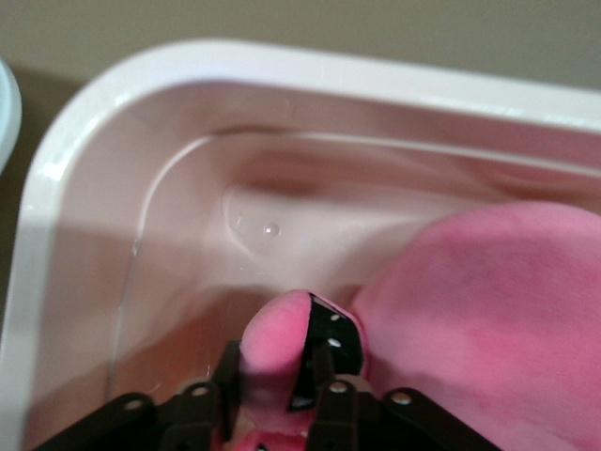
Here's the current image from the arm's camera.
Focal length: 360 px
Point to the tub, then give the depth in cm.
(282, 85), 10 cm

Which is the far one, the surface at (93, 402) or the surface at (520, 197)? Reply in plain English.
That's the surface at (520, 197).

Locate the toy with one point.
(489, 300)

